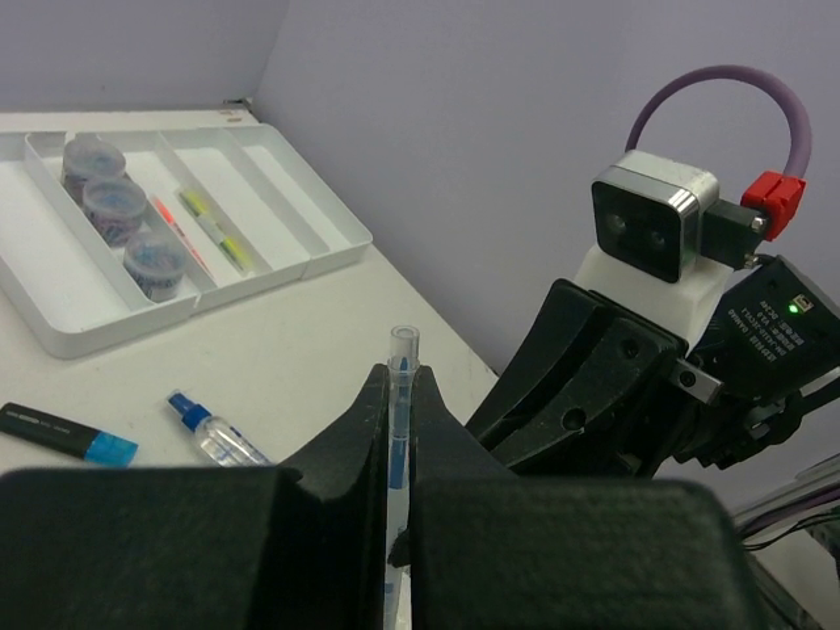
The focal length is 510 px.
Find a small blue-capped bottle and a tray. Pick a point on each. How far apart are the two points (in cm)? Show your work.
Small blue-capped bottle: at (217, 439), depth ≈ 47.9 cm
Tray: at (66, 281), depth ≈ 50.9 cm
Difference across the image ≈ 22.4 cm
Depth difference = 50.9 - 47.9 = 3.0 cm
Straight-line distance = sqrt(difference across the image^2 + depth difference^2) = sqrt(22.4^2 + 3.0^2) = 22.6 cm
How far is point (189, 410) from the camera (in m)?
0.475
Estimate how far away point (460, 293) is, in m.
0.832
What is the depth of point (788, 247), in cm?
58.3
